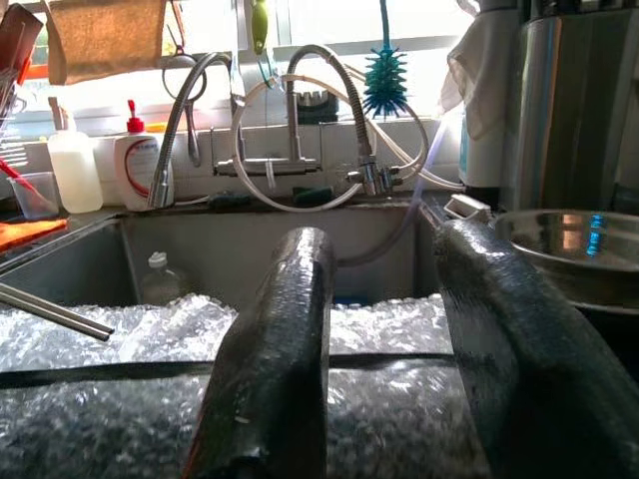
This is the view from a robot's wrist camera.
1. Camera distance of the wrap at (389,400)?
19.4 centimeters
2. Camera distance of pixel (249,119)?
71.0 centimeters
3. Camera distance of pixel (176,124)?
54.5 centimeters
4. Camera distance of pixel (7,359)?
23.7 centimeters
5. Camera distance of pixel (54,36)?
67.8 centimeters
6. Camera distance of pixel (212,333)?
24.2 centimeters
